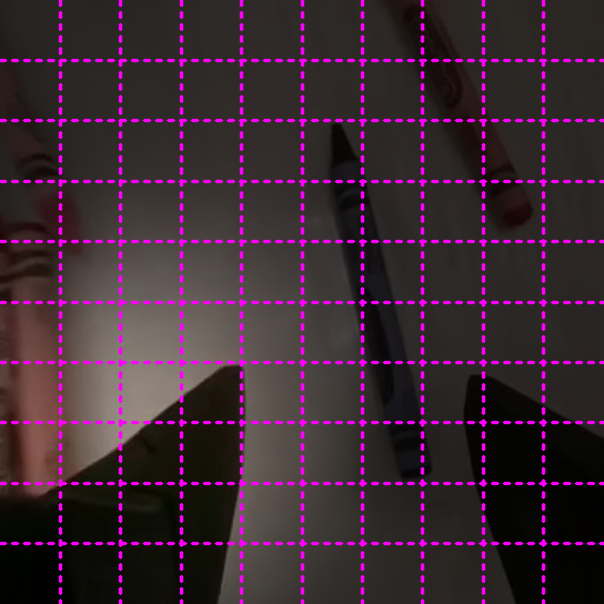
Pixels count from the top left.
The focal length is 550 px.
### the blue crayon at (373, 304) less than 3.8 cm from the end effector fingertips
no

